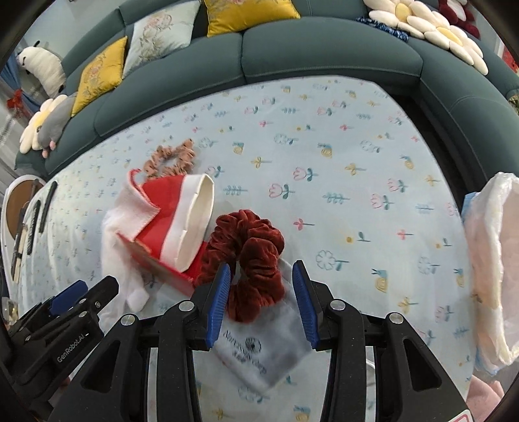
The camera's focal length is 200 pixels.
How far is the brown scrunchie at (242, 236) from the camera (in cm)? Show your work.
Real span: about 7.9 cm
Edge pixels: (229, 314), (264, 219)
Span in the image = sqrt((264 - 229)^2 + (314 - 219)^2) = 101 px
Distance from the camera = focal length * real span / span in the image = 200 * 7.9 / 101 = 15.6 cm
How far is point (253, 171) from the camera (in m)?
0.209
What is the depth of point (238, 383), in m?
0.129
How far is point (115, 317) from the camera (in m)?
0.147
